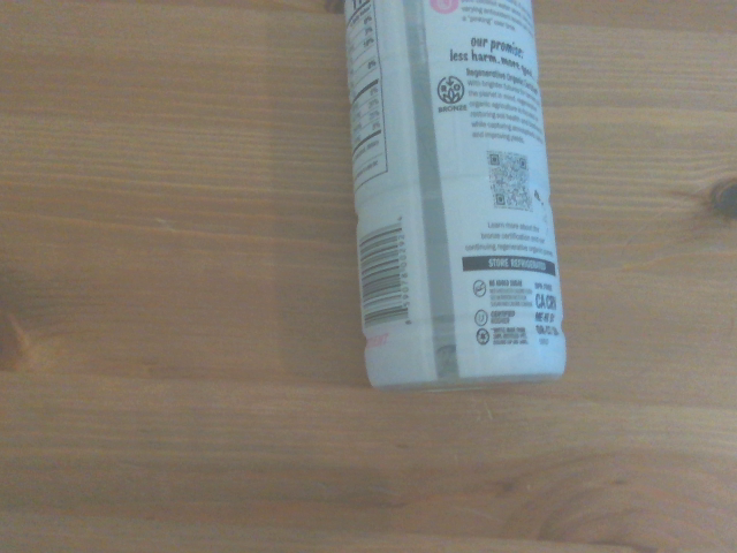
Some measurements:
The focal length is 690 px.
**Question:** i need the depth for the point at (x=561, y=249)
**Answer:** approx. 10.0 inches

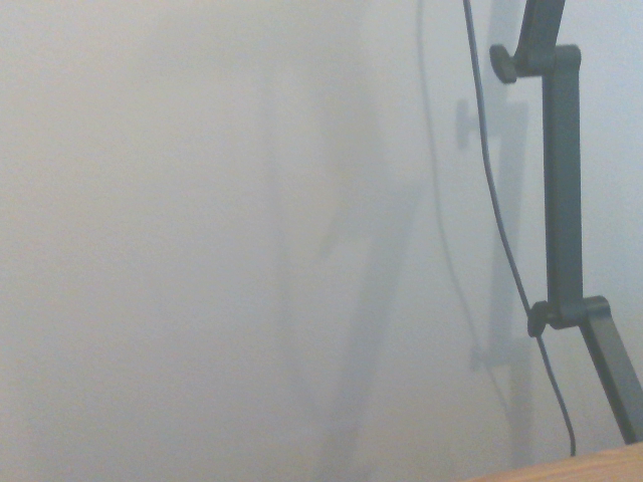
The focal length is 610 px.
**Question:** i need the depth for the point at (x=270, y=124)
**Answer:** approx. 25.3 inches

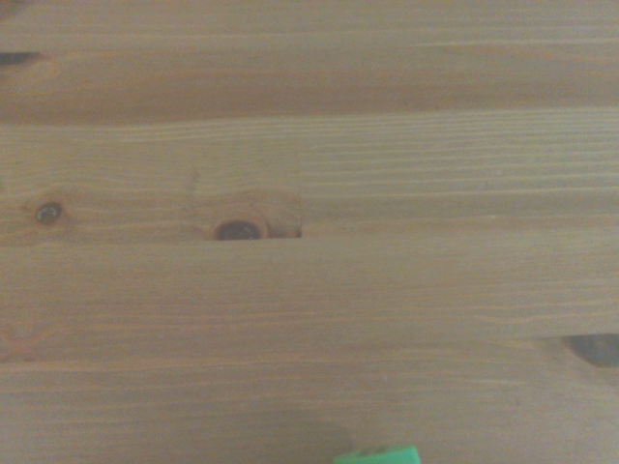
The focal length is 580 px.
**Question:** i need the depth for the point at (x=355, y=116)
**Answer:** approx. 10.4 inches

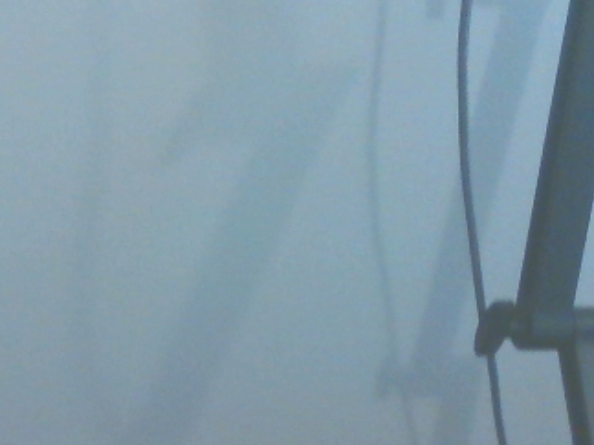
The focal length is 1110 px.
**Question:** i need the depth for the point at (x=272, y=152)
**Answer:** approx. 30.2 inches

